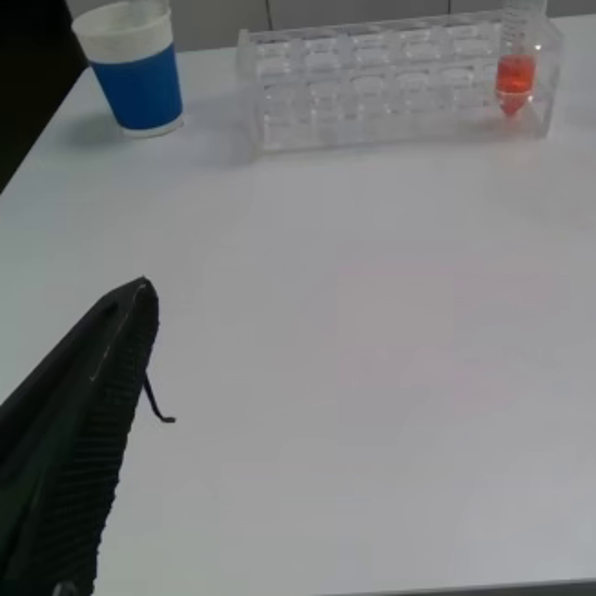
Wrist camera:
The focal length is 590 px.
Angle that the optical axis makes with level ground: 44 deg
